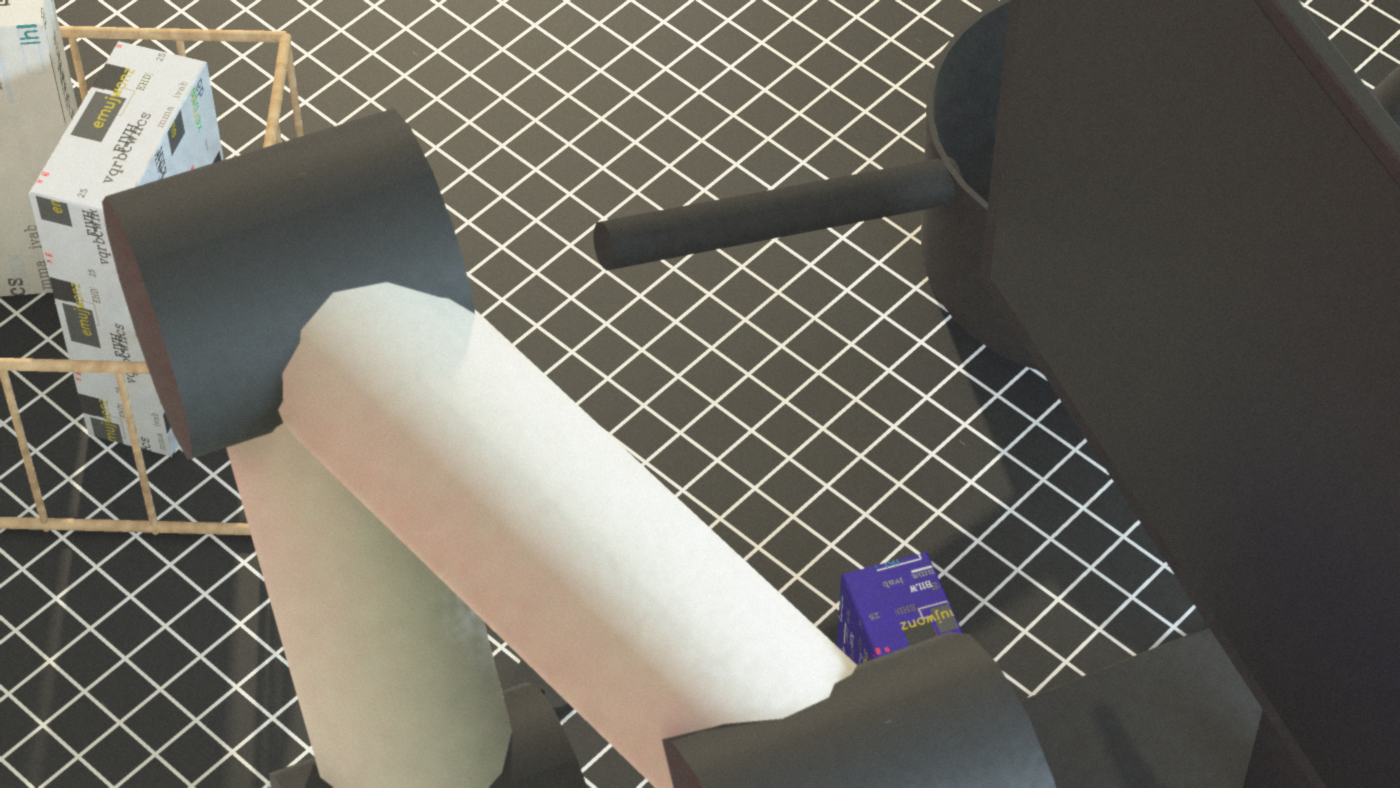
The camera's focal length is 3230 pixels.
What depth would a depth sensor at the camera report for point (561, 536)? Roughly is fine. -> Roughly 3 feet from the viewpoint.
What depth would a depth sensor at the camera report for point (1000, 65)? Roughly is fine. -> Roughly 5 feet from the viewpoint.
What depth would a depth sensor at the camera report for point (244, 115)? Roughly is fine. -> Roughly 5 feet from the viewpoint.
What depth would a depth sensor at the camera report for point (355, 719)? Roughly is fine. -> Roughly 4 feet from the viewpoint.
What depth would a depth sensor at the camera report for point (227, 504)? Roughly is fine. -> Roughly 5 feet from the viewpoint.
